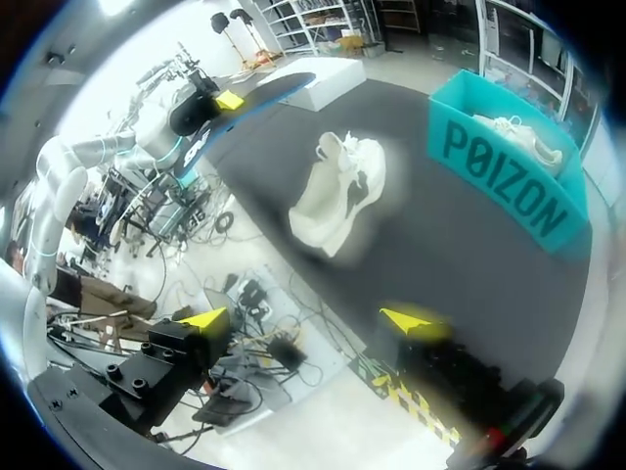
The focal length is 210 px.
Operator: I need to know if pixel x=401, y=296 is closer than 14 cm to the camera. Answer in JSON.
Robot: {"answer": false}
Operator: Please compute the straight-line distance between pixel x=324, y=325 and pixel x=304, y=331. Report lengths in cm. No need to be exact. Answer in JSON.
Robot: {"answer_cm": 11}
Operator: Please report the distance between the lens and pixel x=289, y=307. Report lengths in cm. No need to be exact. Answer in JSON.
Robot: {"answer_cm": 105}
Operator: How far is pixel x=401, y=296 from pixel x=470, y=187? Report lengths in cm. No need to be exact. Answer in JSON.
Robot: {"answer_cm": 29}
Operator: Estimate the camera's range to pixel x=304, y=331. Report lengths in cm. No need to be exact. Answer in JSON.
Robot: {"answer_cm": 98}
